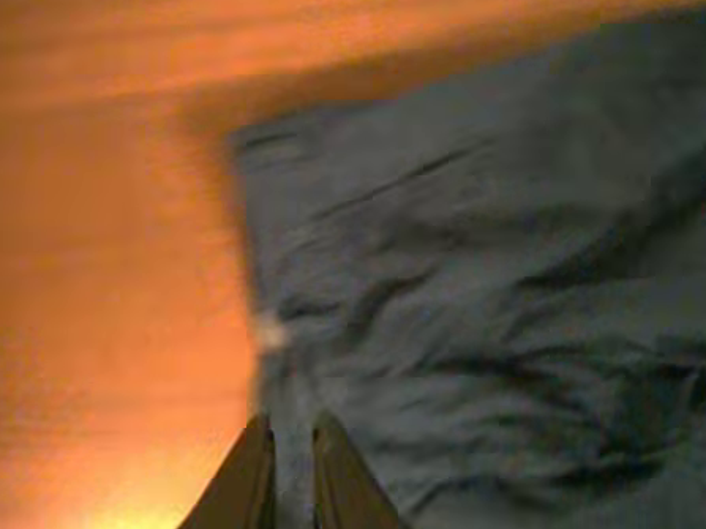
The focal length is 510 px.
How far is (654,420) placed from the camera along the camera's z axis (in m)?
0.356

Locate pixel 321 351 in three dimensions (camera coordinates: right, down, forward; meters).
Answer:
(-0.023, 0.061, 0.361)

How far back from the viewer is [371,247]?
366mm

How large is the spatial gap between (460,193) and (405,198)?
3.8cm

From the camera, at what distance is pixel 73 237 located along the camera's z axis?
14.56 inches

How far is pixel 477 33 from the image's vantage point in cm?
37.3

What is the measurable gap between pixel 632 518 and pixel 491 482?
9.1 centimetres

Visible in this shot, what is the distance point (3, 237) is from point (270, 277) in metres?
0.214

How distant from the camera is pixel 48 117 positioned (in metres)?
0.376

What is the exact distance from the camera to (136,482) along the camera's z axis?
35.8 cm

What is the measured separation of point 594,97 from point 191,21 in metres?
0.297

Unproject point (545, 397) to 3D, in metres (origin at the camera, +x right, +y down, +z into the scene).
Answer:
(0.127, 0.089, 0.357)

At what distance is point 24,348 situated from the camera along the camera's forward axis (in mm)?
365

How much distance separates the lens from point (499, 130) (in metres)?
0.369

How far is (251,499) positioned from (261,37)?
0.374m

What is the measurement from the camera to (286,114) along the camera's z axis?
372mm

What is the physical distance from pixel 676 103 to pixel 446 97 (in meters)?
0.154

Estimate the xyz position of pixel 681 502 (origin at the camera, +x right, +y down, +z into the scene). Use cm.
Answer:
(21.0, 15.4, 35.2)
